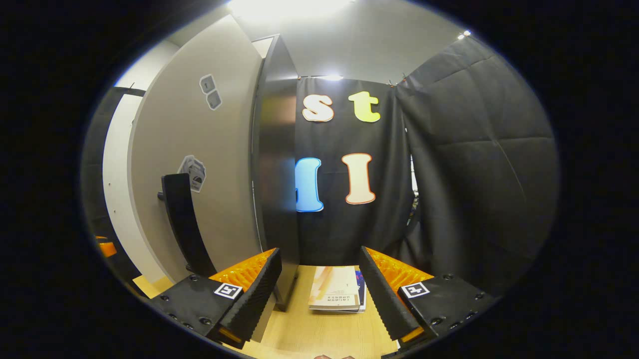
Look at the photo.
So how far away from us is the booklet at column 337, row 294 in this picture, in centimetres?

About 44.2 cm from the camera.

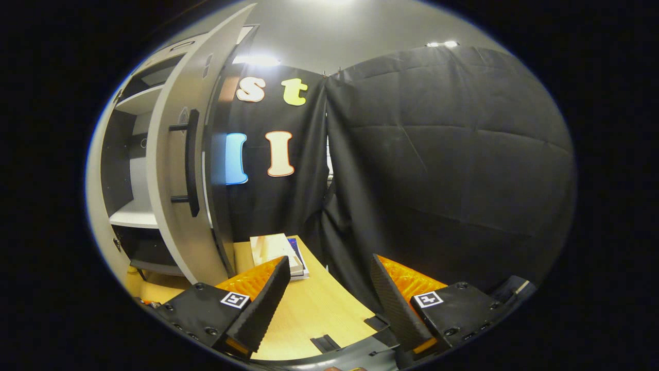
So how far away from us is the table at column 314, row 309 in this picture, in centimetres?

About 42.1 cm from the camera.

